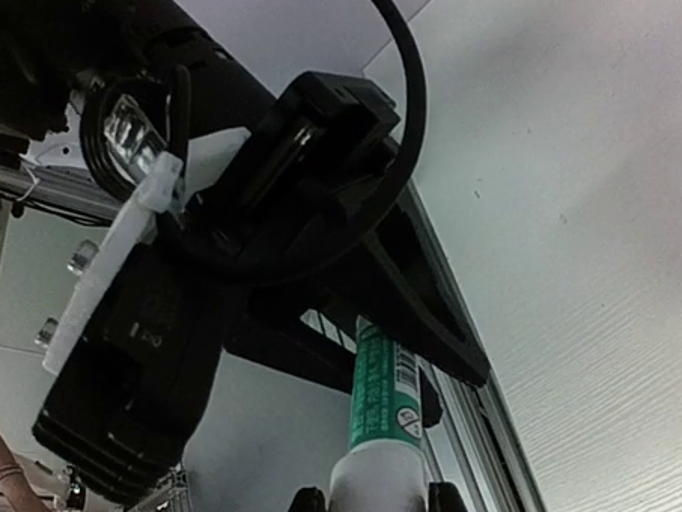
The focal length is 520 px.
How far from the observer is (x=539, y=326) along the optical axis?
37.3cm

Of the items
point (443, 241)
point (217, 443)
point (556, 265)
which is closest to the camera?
point (556, 265)

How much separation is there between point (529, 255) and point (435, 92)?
217 millimetres

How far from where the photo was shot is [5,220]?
80.0cm

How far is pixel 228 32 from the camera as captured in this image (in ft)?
1.78

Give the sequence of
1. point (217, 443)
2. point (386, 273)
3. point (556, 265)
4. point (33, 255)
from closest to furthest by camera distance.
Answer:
point (386, 273), point (556, 265), point (217, 443), point (33, 255)

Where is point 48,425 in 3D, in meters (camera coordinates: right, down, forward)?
(-0.048, 0.027, 0.072)

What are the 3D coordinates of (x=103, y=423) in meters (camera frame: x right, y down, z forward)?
(-0.037, 0.026, 0.072)

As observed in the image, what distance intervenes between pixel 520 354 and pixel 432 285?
240 mm

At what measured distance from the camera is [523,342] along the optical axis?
381mm

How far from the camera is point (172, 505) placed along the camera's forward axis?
2.441ft

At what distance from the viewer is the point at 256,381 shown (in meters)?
0.63

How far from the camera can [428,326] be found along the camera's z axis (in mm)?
147

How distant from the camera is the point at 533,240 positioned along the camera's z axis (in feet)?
1.29

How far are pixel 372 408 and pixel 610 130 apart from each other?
342 mm

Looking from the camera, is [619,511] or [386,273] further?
[619,511]

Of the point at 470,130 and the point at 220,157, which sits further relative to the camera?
the point at 470,130

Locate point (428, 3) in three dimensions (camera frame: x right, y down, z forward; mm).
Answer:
(100, -300, 560)

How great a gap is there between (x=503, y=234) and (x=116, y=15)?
0.36m

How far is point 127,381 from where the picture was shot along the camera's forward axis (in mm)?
75

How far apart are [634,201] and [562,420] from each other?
169 mm

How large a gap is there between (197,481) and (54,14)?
2.377 ft

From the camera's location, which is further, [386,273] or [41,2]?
[386,273]
